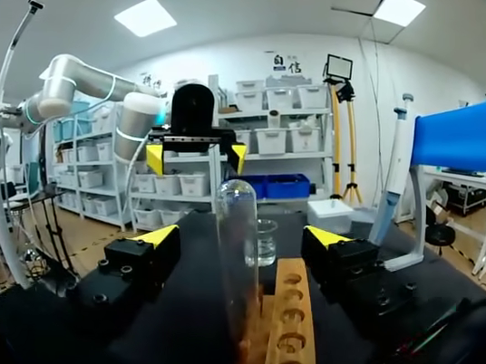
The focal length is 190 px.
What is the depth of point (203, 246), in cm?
43.2
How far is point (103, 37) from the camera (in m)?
1.69
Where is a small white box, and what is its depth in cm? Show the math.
Location: (271, 139)
Opposite edges: (257, 142), (285, 140)
Span in the image = √((285 - 257)² + (142 - 140)²) = 28 px
True span ≈ 25.5 cm
Depth = focal length × true span / span in the image = 190 × 25.5 / 28 = 173.0 cm
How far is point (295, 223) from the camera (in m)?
0.56
